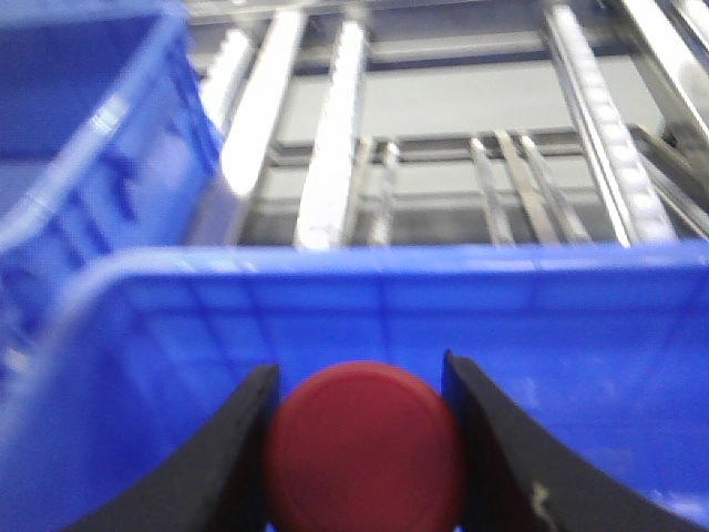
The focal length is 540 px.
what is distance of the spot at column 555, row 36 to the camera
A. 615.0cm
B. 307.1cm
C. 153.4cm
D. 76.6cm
D. 76.6cm
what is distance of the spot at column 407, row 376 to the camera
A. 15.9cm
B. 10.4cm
B. 10.4cm
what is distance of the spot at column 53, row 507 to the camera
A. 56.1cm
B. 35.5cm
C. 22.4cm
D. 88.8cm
C. 22.4cm
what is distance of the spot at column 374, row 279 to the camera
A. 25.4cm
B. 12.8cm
A. 25.4cm
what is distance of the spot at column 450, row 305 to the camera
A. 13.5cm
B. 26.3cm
B. 26.3cm
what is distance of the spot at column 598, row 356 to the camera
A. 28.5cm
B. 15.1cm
A. 28.5cm
